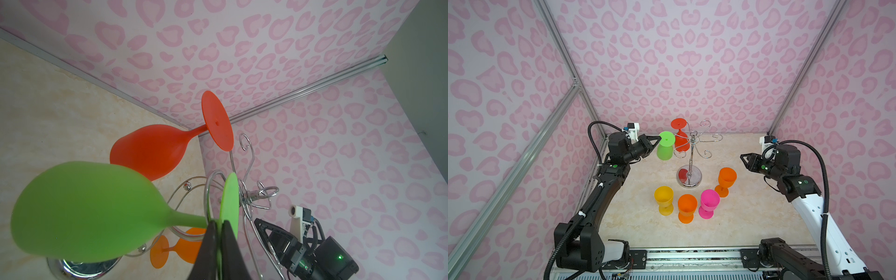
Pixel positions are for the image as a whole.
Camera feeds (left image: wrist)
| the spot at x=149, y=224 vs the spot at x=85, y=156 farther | The spot at x=85, y=156 |
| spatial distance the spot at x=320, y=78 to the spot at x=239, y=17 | 57 centimeters |
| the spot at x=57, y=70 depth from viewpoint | 35 centimeters |
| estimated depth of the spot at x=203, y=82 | 59 centimeters |
